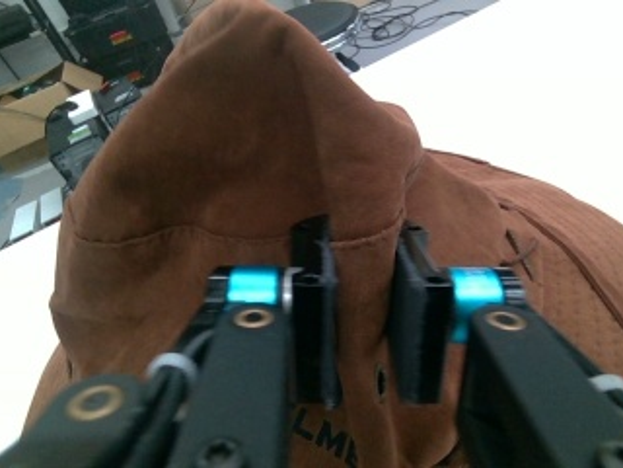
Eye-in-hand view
- Calculate the distance from the spot at pixel (579,71) to the hat seen at (273,147).
- Around 0.379 m, point to point.
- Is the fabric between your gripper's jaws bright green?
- No, the fabric between my jaws is brown.
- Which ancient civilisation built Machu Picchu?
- The Inca
- What's the front-to-back distance from the hat seen at (273,147) to the spot at pixel (579,71), relative to the camera?
- Roughly 0.263 m.
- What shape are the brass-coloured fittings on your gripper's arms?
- They are round, like small rings.
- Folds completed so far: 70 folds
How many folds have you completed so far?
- 70 folds
- Quick sanity check: the spot at pixel (616,125) more than 0.5 m out from the camera? Write 1 for yes and 0 for no.
- 0
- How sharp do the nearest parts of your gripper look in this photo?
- Somewhat blurry
